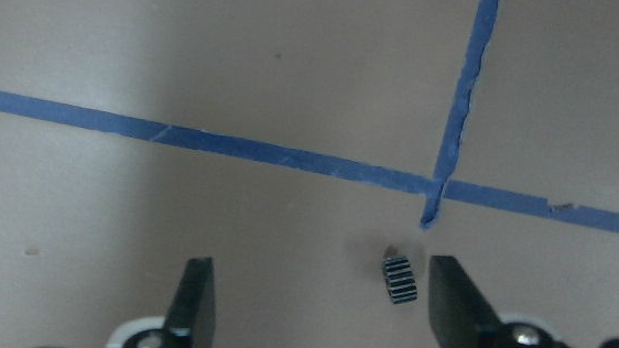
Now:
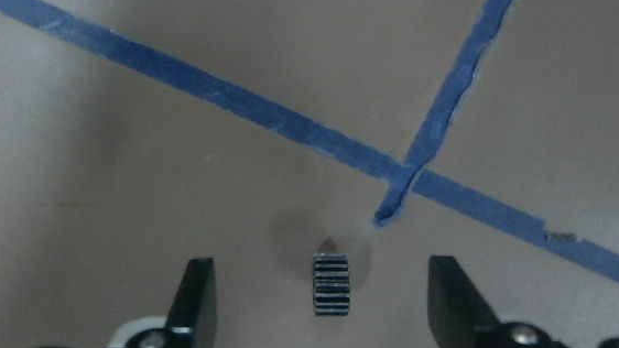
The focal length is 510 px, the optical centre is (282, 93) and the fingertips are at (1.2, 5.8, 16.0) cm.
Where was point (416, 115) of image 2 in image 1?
[435, 142]
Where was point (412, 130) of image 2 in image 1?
[434, 154]
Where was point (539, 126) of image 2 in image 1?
[526, 130]
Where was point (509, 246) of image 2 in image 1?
[525, 222]
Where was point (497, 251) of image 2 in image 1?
[517, 228]
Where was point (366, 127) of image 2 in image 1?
[400, 158]
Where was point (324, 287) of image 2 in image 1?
[395, 282]
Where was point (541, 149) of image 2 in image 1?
[531, 147]
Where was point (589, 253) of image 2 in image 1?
[586, 215]
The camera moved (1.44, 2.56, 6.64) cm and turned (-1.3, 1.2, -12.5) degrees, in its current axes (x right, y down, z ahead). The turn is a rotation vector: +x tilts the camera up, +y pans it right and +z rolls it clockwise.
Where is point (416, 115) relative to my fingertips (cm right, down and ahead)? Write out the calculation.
Match in image 1: (435, 142)
Lens distortion: small
Without the rotation = (435, 142) rotated by (1.3, -1.2, 12.5) degrees = (410, 161)
Parallax in y = 161 - 115 = 46 px
Pixels from centre = 161 - 93 = 68 px
Depth = (focal length × move down - pixels from centre × move ahead) / parallax = (510 × 2.56 - 68 × 6.64) / 46 = (1305.6 - 451.52) / 46 = 854.08 / 46 = 18.6 cm
Right of the camera = (x - centre x) × depth / focal length = (416 - 282) × 18.6 / 510 = 4.9 cm
Down from the camera = (y - centre y) × depth / focal length = (115 - 93) × 18.6 / 510 = 0.8 cm
Offset = (right, down, depth) - fingertips = (4.9, 0.8, 18.6) - (1.2, 5.8, 16.0) = (3.7, -5.0, 2.6) cm
If I closed now, would that point be between the fingertips? no
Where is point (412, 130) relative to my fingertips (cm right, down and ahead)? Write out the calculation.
Match in image 1: (434, 154)
Lens distortion: small
Without the rotation = (434, 154) rotated by (1.3, -1.2, 12.5) degrees = (407, 172)
Parallax in y = 172 - 130 = 42 px
Pixels from centre = 172 - 93 = 79 px
Depth = (focal length × move down - pixels from centre × move ahead) / parallax = (510 × 2.56 - 79 × 6.64) / 42 = (1305.6 - 524.56) / 42 = 781.04 / 42 = 18.6 cm
Right of the camera = (x - centre x) × depth / focal length = (412 - 282) × 18.6 / 510 = 4.7 cm
Down from the camera = (y - centre y) × depth / focal length = (130 - 93) × 18.6 / 510 = 1.3 cm
Offset = (right, down, depth) - fingertips = (4.7, 1.3, 18.6) - (1.2, 5.8, 16.0) = (3.5, -4.5, 2.6) cm
If I closed now, would that point be between the fingertips? no
